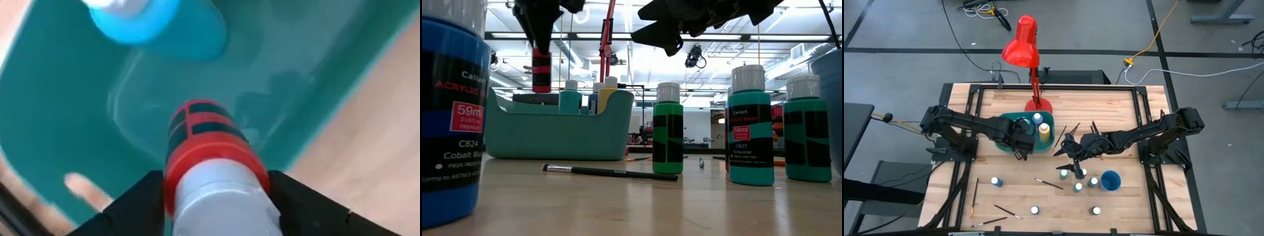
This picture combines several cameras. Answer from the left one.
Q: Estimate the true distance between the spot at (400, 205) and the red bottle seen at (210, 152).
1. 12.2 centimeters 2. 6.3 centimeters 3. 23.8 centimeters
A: 3.
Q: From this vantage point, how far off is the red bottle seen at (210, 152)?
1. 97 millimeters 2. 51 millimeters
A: 1.
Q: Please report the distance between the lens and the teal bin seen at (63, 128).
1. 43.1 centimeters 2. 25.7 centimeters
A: 2.
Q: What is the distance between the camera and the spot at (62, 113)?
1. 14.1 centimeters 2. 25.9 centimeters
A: 2.
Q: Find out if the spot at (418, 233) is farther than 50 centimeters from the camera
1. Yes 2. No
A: 2.
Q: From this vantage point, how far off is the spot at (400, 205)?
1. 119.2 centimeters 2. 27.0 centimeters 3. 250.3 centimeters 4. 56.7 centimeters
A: 2.
